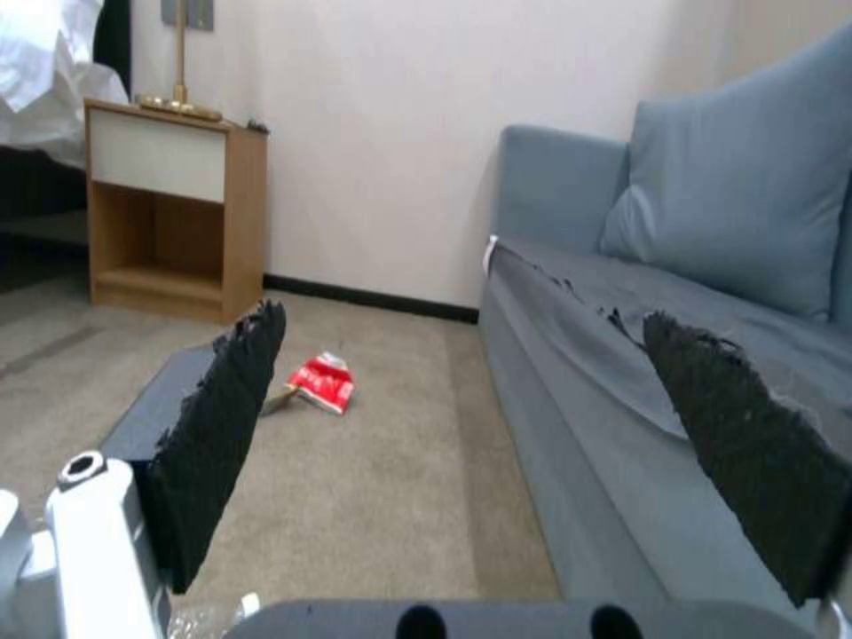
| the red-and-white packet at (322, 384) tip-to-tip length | 14.5 centimetres |
